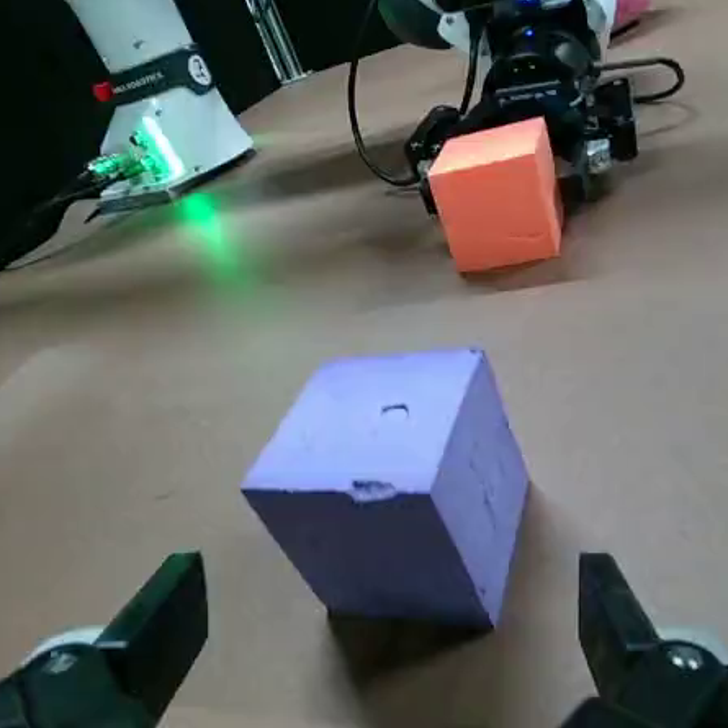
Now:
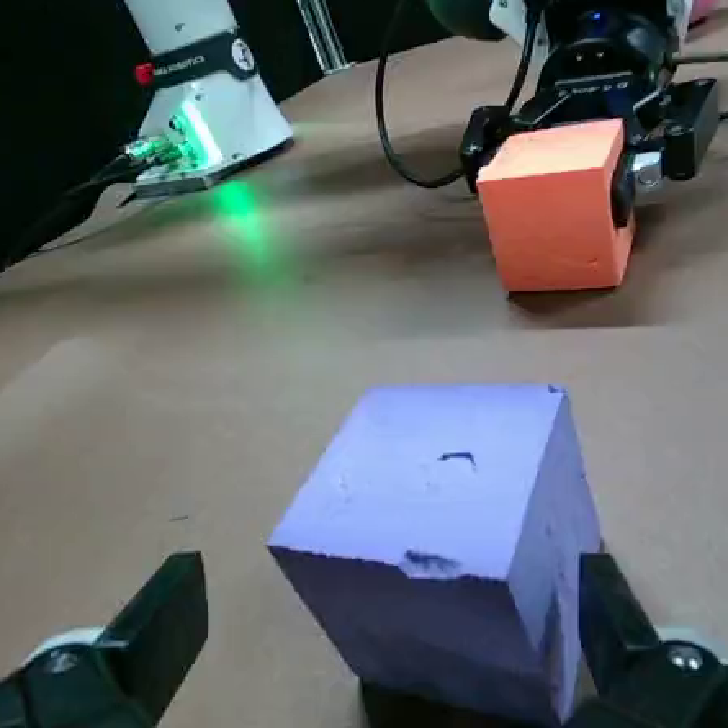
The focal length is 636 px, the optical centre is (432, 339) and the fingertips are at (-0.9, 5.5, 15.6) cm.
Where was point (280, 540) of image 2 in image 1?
[251, 484]
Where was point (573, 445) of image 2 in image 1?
[494, 396]
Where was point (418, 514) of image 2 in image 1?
[362, 452]
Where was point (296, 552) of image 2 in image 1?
[265, 491]
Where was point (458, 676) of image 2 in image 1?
[404, 590]
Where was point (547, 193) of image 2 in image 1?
[488, 183]
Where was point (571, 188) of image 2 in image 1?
[509, 178]
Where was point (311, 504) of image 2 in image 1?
[276, 454]
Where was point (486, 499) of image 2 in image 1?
[416, 437]
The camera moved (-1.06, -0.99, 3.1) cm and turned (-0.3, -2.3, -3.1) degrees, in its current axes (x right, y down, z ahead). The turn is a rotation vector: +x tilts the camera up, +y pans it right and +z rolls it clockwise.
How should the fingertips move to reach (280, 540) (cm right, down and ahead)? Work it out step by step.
Same point in image 1: (251, 484)
Lens distortion: small
Without the rotation = (251, 484) rotated by (0.3, 2.3, 3.1) degrees = (271, 470)
Disparity in y = 470 - 540 = -70 px
Pixels from centre = 470 - 339 = 131 px
Depth = (focal length * move down - pixels from centre * move ahead) / disparity = (636 * (-0.99) - 131 * 3.1) / (-70) = (-629.64 - 406.1) / (-70) = -1035.74 / (-70) = 14.8 cm
Right of the camera = (x - centre x) * depth / focal length = (280 - 432) * 14.8 / 636 = -3.5 cm
Down from the camera = (y - centre y) * depth / focal length = (540 - 339) * 14.8 / 636 = 4.7 cm
Offset = (right, down, depth) - fingertips = (-3.5, 4.7, 14.8) - (-0.9, 5.5, 15.6) = (-2.6, -0.8, -0.8) cm
Is that point where the fingertips would close? maybe
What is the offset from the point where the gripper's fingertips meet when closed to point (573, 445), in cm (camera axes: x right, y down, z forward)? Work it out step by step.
Same point in image 1: (494, 396)
Lens distortion: small
Without the rotation = (494, 396) rotated by (0.3, 2.3, 3.1) degrees = (517, 397)
Disparity in x = 517 - 573 = -56 px
Pixels from centre = 517 - 432 = 85 px
Depth = (focal length * move right - pixels from centre * move ahead) / disparity = (636 * (-1.06) - 85 * 3.1) / (-56) = (-674.16 - 263.5) / (-56) = -937.66 / (-56) = 16.7 cm
Right of the camera = (x - centre x) * depth / focal length = (573 - 432) * 16.7 / 636 = 3.7 cm
Down from the camera = (y - centre y) * depth / focal length = (445 - 339) * 16.7 / 636 = 2.8 cm
Offset = (right, down, depth) - fingertips = (3.7, 2.8, 16.7) - (-0.9, 5.5, 15.6) = (4.6, -2.7, 1.1) cm
Is that point where the fingertips would close? no
